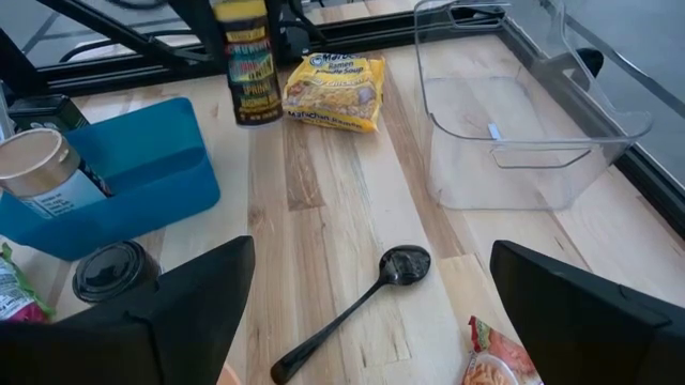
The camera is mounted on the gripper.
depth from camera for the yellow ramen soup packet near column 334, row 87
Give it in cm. 43.2 cm.
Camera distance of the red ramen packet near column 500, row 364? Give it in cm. 22.5 cm.
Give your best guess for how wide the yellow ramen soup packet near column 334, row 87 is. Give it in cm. 12.5 cm.
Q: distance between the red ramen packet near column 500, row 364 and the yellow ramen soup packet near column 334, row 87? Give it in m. 0.339 m.
